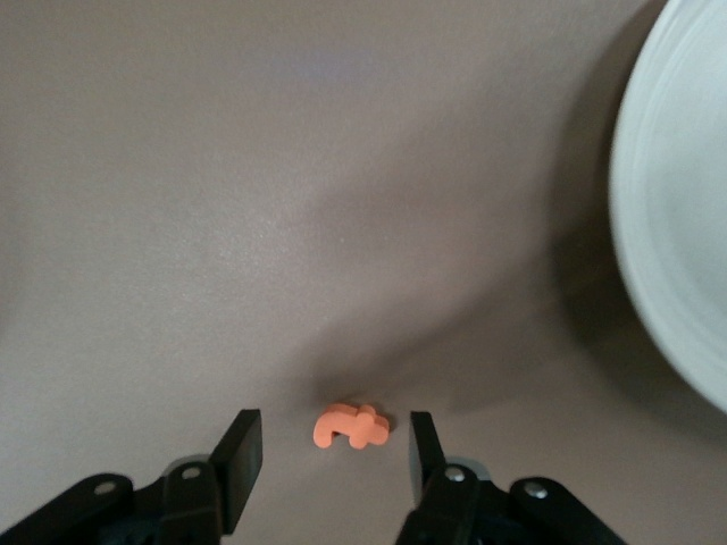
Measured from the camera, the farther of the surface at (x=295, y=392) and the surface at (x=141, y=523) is the surface at (x=295, y=392).
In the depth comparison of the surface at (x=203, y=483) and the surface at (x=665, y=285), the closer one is the surface at (x=203, y=483).
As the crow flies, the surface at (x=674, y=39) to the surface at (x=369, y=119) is 0.10 metres.
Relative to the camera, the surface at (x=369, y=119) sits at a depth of 0.17 metres.
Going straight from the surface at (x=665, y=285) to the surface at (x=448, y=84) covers 0.11 metres.
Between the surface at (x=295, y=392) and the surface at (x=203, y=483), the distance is 0.08 metres.
